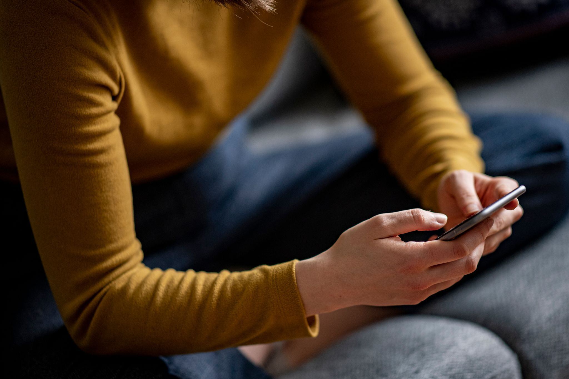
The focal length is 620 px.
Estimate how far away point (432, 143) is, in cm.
102.2
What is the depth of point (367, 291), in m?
0.766
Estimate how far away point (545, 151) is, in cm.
105.5
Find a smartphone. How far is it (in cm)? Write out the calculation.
Location: (481, 215)
Edges: (441, 240), (525, 188)
Size in pixels = √((525 - 441)² + (240 - 188)²) = 99 px
Real size ≈ 11.5 cm
Depth = focal length × real size / size in pixels = 620 × 11.5 / 99 = 72.0 cm
